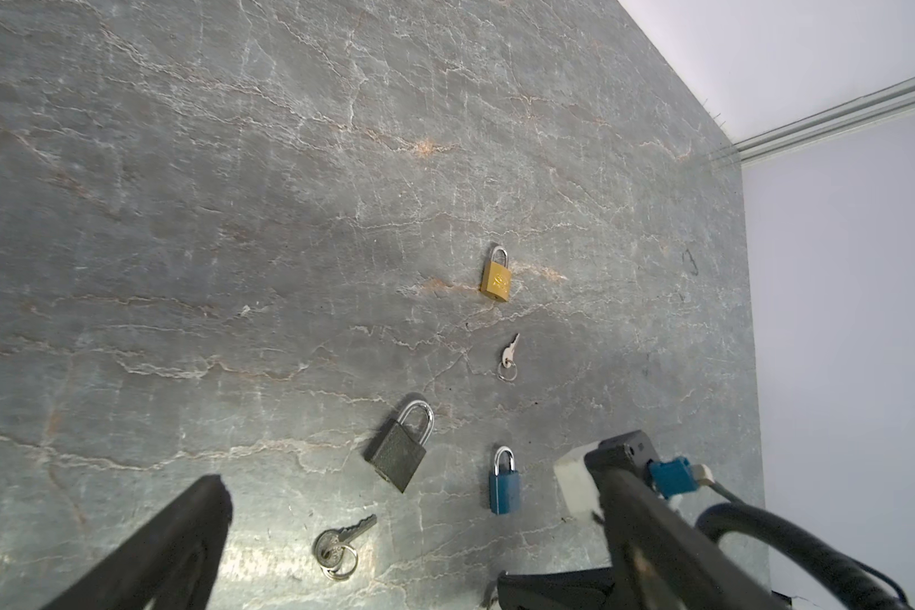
With only leftward moves allowed in the camera's view, which of the ringed key at pixel x=343, y=538 or the blue padlock at pixel x=504, y=485 should be moved to close the gap between them?
Answer: the blue padlock
Reading the image from right to left, which do you come to first, the blue padlock at pixel x=504, y=485 or the ringed key at pixel x=343, y=538?
Answer: the blue padlock
